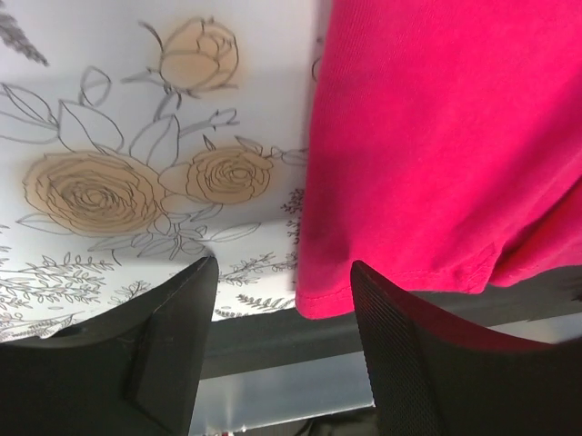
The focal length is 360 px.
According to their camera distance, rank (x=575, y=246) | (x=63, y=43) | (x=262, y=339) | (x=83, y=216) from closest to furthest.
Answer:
(x=63, y=43) < (x=83, y=216) < (x=575, y=246) < (x=262, y=339)

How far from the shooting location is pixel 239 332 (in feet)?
0.741

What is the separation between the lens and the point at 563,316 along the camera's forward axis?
13.32 inches

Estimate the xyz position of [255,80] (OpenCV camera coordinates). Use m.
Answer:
(-0.007, -0.034, 0.087)

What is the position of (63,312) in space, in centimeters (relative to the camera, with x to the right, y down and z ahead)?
(-10.5, 4.3, 16.7)

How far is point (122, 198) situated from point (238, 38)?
0.063 m

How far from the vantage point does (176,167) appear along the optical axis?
0.346 ft

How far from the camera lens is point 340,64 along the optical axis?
8.5cm

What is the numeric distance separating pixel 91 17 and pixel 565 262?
23.6cm

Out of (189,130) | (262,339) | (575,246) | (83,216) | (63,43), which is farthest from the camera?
(262,339)

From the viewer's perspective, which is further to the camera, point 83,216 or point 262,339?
point 262,339

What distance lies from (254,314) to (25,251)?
118mm

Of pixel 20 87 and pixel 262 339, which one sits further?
pixel 262 339

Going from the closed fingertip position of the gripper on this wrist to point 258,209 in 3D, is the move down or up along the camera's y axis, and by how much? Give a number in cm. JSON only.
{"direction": "up", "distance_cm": 2.2}

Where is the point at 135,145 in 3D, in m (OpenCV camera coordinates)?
(-0.040, -0.021, 0.096)

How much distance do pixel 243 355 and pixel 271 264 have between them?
13.5 cm

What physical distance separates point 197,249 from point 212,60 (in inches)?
3.17

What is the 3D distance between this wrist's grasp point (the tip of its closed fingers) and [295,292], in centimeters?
4.7

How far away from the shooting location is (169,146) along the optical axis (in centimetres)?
9.9

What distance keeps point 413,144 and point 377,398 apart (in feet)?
0.248

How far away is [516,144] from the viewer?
116mm

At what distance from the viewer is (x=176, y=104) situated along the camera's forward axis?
0.088 meters

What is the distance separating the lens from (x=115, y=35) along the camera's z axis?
7.3 centimetres

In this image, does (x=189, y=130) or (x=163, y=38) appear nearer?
(x=163, y=38)

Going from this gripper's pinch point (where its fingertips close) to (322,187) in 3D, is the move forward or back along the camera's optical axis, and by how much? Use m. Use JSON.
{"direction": "back", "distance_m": 0.033}

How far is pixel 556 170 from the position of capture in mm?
122

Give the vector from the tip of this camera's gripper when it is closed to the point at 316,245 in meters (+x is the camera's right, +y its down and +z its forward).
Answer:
(0.014, -0.008, -0.008)
